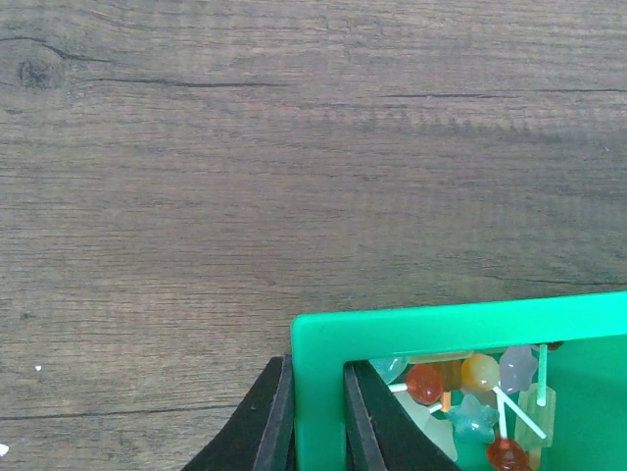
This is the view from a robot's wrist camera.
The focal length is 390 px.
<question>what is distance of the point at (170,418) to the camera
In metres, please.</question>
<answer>0.145</answer>
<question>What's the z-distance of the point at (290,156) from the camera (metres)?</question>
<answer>0.167</answer>
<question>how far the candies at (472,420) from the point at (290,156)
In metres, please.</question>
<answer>0.135</answer>
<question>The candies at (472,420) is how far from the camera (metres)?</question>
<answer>0.158</answer>
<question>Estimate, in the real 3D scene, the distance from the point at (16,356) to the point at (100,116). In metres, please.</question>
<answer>0.099</answer>
